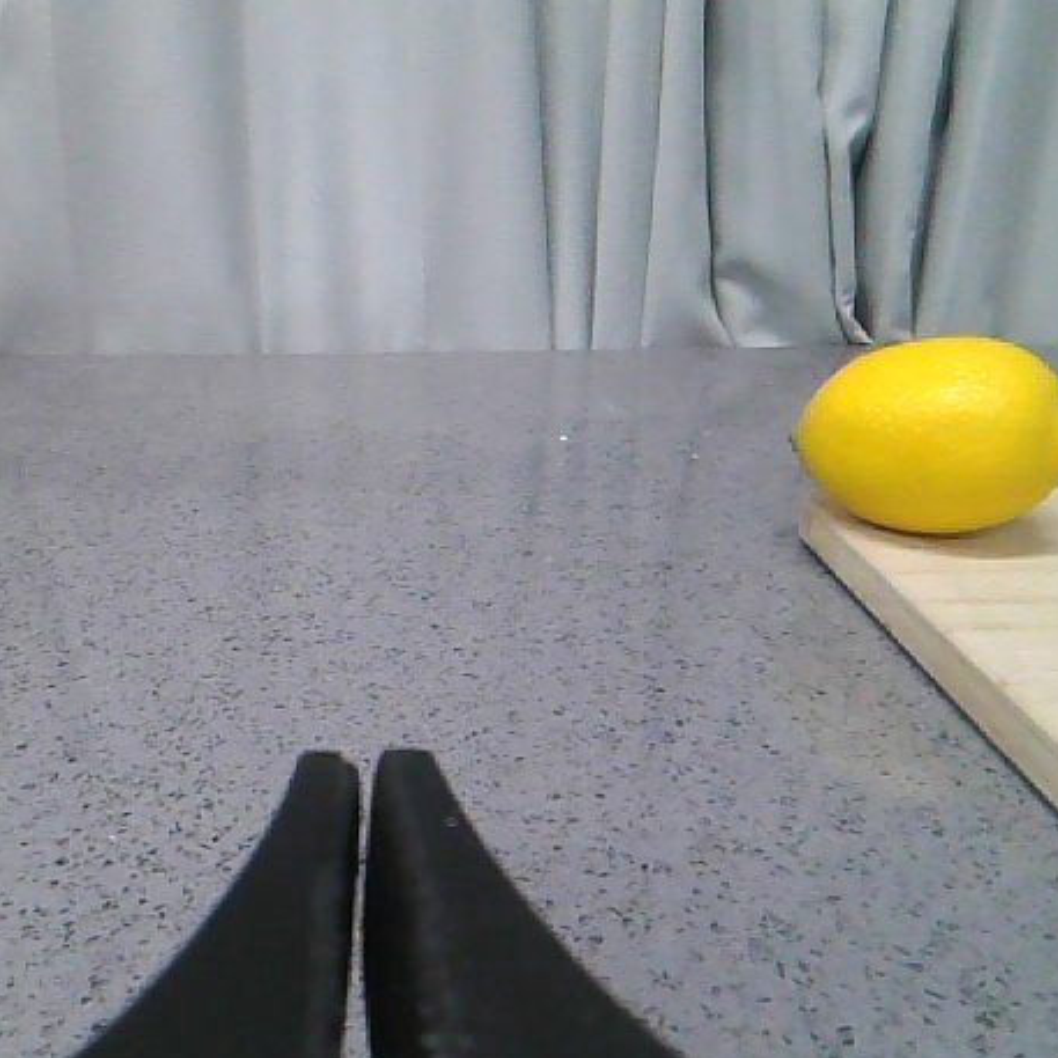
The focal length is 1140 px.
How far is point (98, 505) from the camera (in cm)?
49.8
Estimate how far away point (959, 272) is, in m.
0.733
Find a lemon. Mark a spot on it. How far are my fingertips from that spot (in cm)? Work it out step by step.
Where the fingertips would meet: at (363, 830), depth ~ 11.6 cm
Lemon: at (938, 436), depth ~ 36.3 cm
Ahead = object depth - fingertip depth = 36.3 - 11.6 = 24.7 cm
Right of the fingertips ~ 18.1 cm
Down from the fingertips ~ -5.5 cm
Distance = sqrt(ahead**2 + right**2 + down**2) = sqrt(24.7**2 + 18.1**2 + (-5.5)**2) = 31.1 cm
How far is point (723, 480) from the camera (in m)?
0.510
